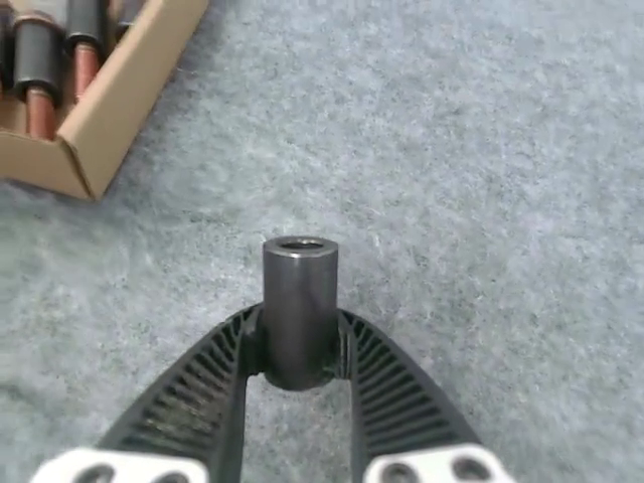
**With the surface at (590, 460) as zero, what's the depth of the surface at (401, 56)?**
The difference in camera distance, the surface at (401, 56) minus the surface at (590, 460), is 8.3 cm.

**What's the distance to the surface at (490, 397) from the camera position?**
Along the camera's viewing axis, the surface at (490, 397) is 17.5 cm out.

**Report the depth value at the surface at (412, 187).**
The picture puts the surface at (412, 187) at a depth of 21.3 cm.

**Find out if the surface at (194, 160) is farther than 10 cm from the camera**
Yes.

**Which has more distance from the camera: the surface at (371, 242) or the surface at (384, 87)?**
Of the surface at (384, 87) and the surface at (371, 242), the more remote from the camera is the surface at (384, 87).

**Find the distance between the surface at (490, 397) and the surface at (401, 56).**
The surface at (490, 397) and the surface at (401, 56) are 18.3 cm apart.

